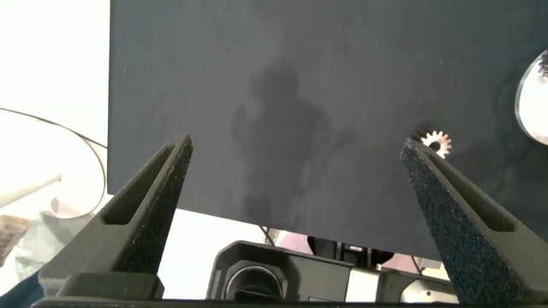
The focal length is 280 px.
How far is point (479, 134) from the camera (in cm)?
36.2
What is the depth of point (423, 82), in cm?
34.7
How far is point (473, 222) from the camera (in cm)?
7.8
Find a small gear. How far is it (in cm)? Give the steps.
Location: (437, 140)
Edges: (427, 133), (448, 149)
Apparent size = √((448 - 427)² + (149 - 133)²) = 26 px
Real size ≈ 3.3 cm
Distance = focal length × real size / apparent size = 280 × 3.3 / 26 = 35.5 cm
